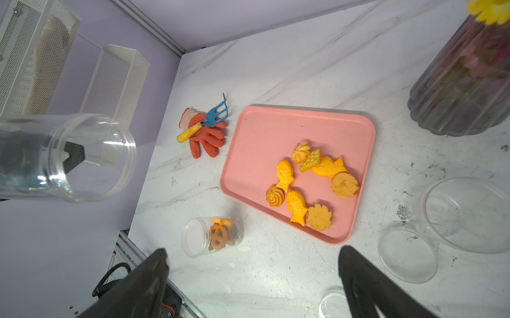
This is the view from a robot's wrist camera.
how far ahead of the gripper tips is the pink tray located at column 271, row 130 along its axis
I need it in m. 0.343 metres along the approach axis.
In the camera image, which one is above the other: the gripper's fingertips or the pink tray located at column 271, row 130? The pink tray located at column 271, row 130 appears above the gripper's fingertips in the camera image.
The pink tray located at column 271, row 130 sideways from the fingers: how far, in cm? Should be 4.4 centimetres to the right.
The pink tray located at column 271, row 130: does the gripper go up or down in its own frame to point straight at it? It's down.
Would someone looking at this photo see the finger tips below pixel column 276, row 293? No.
